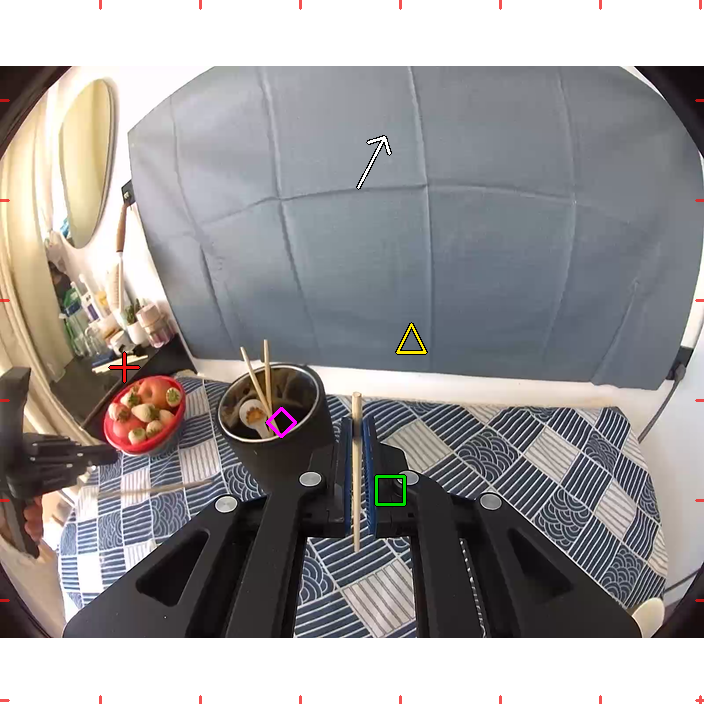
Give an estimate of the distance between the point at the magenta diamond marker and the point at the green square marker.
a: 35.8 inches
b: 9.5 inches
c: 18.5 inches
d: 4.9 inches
b
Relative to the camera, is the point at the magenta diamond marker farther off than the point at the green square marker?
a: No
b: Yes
b
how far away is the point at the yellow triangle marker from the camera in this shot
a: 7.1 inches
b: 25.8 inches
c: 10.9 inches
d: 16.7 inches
d
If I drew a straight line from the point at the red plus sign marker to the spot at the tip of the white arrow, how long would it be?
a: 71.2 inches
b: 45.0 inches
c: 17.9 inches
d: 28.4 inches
d
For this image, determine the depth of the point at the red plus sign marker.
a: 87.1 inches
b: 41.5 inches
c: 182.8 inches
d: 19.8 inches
d
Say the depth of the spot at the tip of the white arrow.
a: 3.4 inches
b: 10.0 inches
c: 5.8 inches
b
